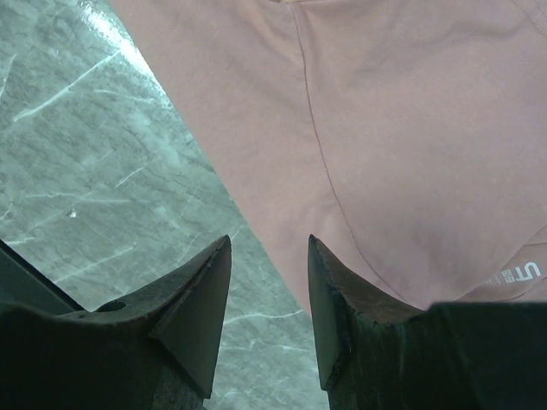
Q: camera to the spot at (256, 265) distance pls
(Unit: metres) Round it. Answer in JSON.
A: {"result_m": 0.26}
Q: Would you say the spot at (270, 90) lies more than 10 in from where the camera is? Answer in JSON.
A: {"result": false}
